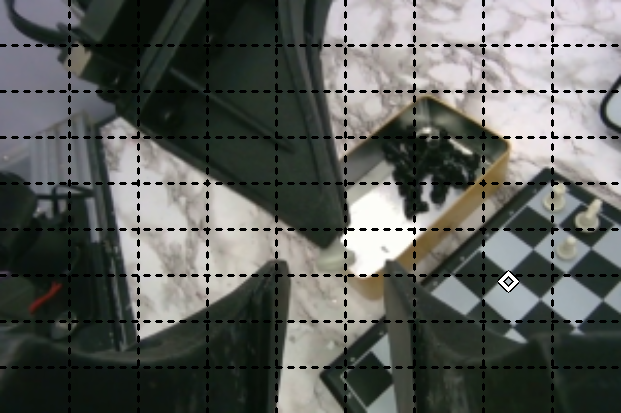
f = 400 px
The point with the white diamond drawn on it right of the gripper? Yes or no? yes
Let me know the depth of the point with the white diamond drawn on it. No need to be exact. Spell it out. three hundred twenty-seven millimetres
